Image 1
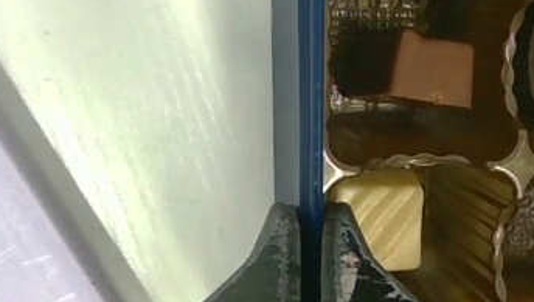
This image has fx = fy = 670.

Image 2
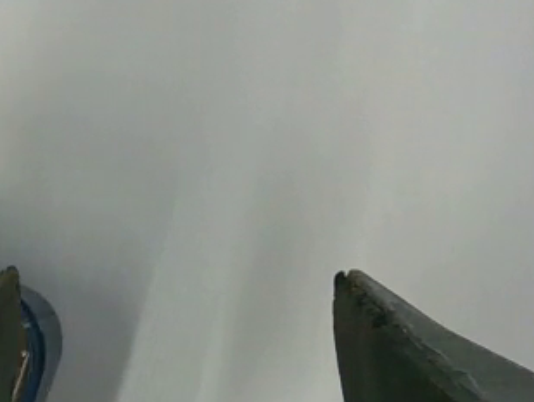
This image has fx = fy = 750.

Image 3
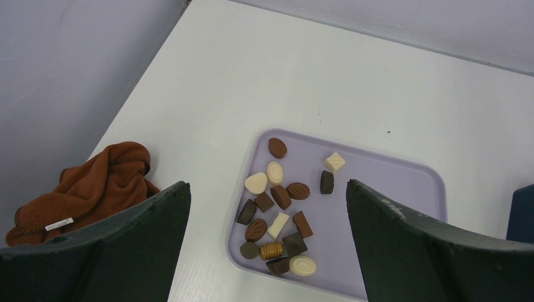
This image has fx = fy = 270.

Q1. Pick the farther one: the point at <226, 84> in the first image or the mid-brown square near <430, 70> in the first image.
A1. The point at <226, 84> in the first image

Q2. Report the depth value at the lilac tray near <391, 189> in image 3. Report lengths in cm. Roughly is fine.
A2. Roughly 43 cm

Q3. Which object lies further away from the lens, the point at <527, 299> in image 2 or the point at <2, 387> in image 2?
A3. The point at <527, 299> in image 2

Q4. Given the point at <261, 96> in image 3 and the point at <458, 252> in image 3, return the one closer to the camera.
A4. The point at <458, 252> in image 3

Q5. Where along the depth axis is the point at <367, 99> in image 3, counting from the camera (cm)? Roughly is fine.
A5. Roughly 51 cm

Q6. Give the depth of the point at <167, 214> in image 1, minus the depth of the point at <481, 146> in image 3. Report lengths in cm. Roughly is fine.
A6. -30 cm

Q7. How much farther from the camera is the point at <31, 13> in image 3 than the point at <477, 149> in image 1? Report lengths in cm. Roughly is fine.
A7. 17 cm

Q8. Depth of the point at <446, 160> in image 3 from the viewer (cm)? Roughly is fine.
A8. Roughly 46 cm

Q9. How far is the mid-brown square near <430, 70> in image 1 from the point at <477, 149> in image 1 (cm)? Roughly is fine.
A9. Roughly 2 cm

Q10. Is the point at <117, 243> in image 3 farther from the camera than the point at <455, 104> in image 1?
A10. No

